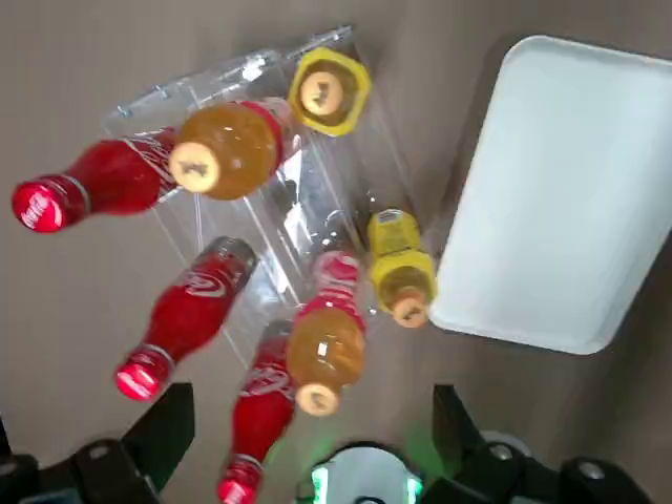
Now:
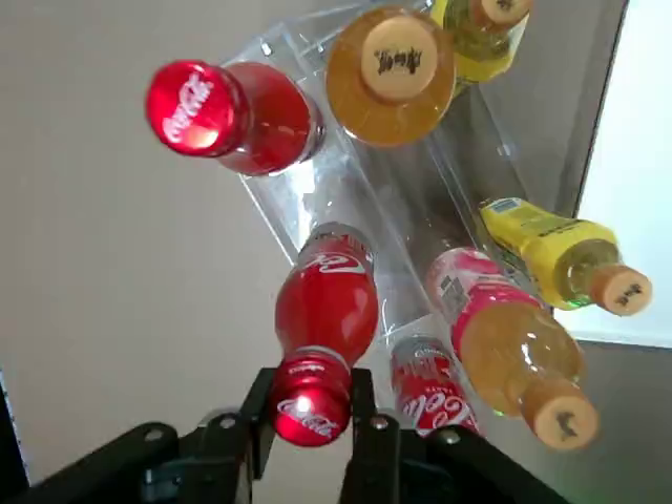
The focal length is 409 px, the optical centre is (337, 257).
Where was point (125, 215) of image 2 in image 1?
hidden
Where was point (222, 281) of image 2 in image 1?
[156, 250]
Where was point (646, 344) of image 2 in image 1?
[502, 338]
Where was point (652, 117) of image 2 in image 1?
[520, 155]
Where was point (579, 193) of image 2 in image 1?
[456, 211]
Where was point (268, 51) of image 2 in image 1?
[165, 94]
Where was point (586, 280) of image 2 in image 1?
[394, 297]
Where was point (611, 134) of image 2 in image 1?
[486, 165]
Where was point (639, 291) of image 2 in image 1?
[419, 312]
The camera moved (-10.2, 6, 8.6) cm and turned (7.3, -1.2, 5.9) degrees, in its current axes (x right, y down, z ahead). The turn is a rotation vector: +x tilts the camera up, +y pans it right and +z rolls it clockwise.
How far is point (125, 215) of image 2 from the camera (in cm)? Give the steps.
Same point in image 1: hidden, so can't triangulate
Estimated depth ≈ 47.6 cm
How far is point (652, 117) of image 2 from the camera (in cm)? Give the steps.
Same point in image 1: (520, 155)
Lens distortion: small
Corrected for the turn = (520, 155) rotated by (-7.3, 1.2, -5.9) degrees = (517, 190)
Disparity in x = 517 − 652 = -135 px
Pixels from centre = 517 − 337 = 180 px
Depth = (focal length × move right − pixels from centre × move ahead) / disparity = (409 × (-10.2) − 180 × 8.6) / (-135) = (-4171.8 − 1548) / (-135) = -5719.8 / (-135) = 42.4 cm
